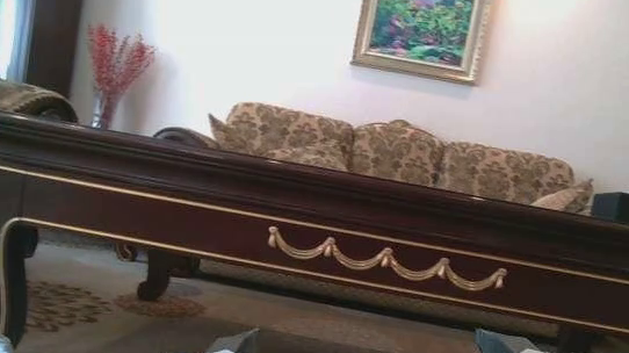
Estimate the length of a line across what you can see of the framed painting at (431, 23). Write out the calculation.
Actual span ≈ 78.8 cm
Edge pixels: (361, 11), (484, 33)
Span in pixels = √((484 − 361)² + (33 − 11)²) = 125 px
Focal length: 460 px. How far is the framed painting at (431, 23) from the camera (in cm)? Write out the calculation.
Distance = focal length × actual span / span in pixels = 460 × 78.8 / 125 = 290.0 cm
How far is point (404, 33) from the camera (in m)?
2.866
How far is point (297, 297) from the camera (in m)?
2.070
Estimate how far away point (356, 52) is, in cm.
288.2
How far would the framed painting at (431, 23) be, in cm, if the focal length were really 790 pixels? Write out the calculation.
Distance = focal length × actual span / span in pixels = 790 × 78.8 / 125 = 498.0 cm
